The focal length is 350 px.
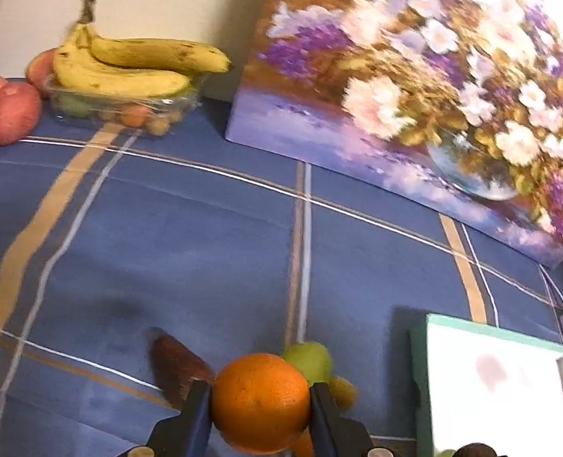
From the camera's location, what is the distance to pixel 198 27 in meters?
0.374

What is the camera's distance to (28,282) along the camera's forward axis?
0.208 meters

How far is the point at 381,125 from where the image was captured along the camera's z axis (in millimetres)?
376

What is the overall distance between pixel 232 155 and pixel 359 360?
0.248m

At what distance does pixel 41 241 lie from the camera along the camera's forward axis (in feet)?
0.764

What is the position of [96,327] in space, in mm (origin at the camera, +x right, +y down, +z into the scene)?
(-128, 64, 206)

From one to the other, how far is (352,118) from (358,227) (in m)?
0.127

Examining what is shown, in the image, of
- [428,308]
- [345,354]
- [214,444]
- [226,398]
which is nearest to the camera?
[226,398]

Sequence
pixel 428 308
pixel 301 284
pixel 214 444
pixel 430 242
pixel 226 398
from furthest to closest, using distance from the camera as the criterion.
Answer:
pixel 430 242 → pixel 428 308 → pixel 301 284 → pixel 214 444 → pixel 226 398

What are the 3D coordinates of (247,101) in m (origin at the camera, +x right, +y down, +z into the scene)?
(-0.035, -0.143, 0.364)

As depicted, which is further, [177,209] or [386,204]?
[386,204]

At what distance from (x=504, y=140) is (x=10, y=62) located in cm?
68.9

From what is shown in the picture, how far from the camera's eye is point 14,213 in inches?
9.53

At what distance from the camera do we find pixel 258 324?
24.7 cm

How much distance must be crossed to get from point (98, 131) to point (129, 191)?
0.387ft

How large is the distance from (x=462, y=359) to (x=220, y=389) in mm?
279

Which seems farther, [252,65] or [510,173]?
[510,173]

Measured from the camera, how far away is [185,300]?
241mm

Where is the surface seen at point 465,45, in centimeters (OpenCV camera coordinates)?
(20.6, -21.8, 31.1)

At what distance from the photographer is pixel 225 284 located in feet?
0.853

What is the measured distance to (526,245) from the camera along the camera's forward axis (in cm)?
45.5

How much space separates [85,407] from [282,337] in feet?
0.487

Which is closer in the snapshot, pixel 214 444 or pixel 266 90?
pixel 214 444
